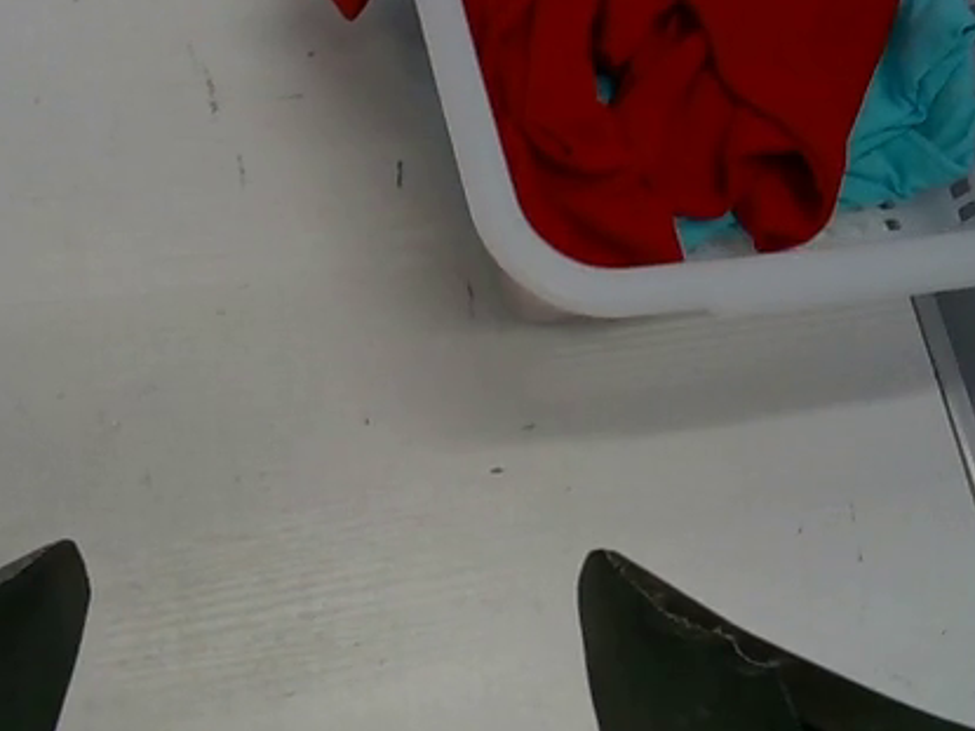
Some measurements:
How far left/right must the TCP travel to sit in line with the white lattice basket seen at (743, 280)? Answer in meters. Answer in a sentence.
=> The lateral offset of the white lattice basket seen at (743, 280) from the gripper fingertips is 0.109 meters right.
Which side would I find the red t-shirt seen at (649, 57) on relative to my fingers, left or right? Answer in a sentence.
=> In this image, the red t-shirt seen at (649, 57) sits on the gripper's right.
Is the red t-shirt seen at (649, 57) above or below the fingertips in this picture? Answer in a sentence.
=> The red t-shirt seen at (649, 57) appears above the fingertips in the picture.
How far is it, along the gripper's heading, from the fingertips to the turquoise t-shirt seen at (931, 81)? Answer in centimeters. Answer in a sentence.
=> The forward offset of the turquoise t-shirt seen at (931, 81) from the gripper's fingertips along the gripper's axis is 26.9 centimeters.
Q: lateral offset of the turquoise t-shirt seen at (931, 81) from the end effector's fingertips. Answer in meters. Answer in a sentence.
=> The TCP must translate sideways to align with the turquoise t-shirt seen at (931, 81), by 0.229 meters right.
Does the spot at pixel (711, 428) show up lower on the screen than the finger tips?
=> No.
